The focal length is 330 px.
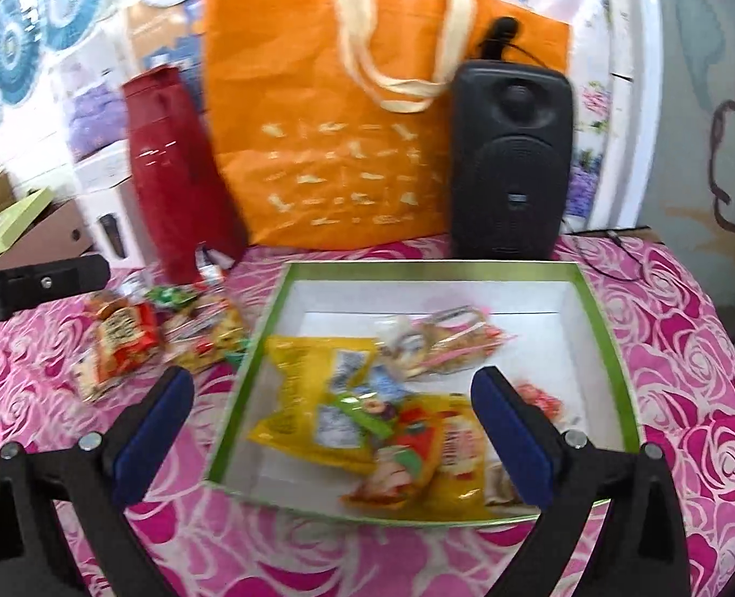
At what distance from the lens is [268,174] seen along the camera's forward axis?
0.339 m

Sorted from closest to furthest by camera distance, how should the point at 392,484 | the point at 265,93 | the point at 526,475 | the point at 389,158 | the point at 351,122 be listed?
the point at 526,475, the point at 392,484, the point at 265,93, the point at 351,122, the point at 389,158

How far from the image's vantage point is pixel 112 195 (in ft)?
1.200

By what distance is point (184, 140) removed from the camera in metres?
0.316

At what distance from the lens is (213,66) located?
233mm

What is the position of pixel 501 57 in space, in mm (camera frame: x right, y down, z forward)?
(152, -248, 262)

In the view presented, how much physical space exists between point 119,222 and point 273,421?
0.410m

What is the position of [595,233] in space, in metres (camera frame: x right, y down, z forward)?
(0.353, -0.090, 0.414)

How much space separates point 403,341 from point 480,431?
92 millimetres

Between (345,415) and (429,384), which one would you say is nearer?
(345,415)

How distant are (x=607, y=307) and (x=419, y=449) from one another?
0.918 feet

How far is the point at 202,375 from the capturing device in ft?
0.956

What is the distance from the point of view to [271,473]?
0.728ft

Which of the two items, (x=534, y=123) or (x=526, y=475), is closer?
(x=526, y=475)

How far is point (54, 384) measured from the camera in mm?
262

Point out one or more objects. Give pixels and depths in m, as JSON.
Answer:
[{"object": "box", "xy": [610, 346], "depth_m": 0.205}]

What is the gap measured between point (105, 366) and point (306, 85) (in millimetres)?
360

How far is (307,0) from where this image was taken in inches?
8.53
